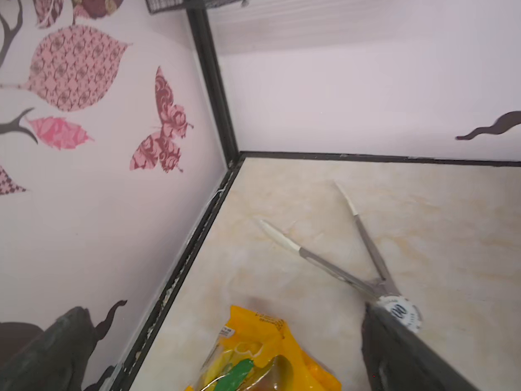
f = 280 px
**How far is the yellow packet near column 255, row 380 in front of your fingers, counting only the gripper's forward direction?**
9.6 cm

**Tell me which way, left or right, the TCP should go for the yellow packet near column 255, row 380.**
right

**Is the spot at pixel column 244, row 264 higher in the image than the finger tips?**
yes

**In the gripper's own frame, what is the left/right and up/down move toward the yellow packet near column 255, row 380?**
3.4 cm right, then 21.7 cm down

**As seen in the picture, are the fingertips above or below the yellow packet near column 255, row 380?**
above

